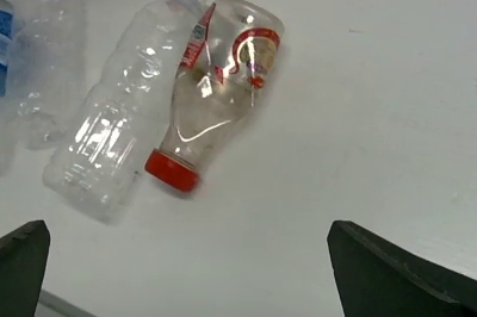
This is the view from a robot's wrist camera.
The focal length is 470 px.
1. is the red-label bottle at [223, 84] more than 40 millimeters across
Yes.
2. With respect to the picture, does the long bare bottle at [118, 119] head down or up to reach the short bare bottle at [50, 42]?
Up.
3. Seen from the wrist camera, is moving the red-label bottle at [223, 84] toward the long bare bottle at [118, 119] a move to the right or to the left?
Left.
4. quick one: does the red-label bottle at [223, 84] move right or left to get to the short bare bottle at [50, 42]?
Left.
